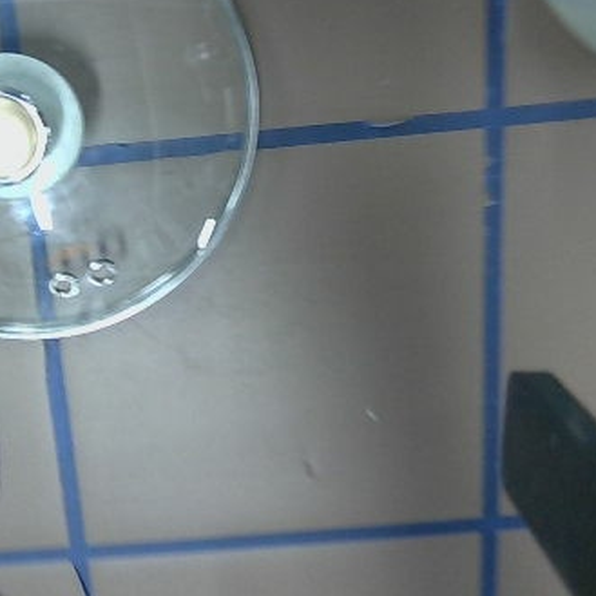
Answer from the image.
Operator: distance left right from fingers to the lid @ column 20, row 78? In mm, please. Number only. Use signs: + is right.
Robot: -93
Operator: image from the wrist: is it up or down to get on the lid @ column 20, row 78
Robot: up
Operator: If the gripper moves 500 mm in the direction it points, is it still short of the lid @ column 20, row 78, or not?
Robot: no
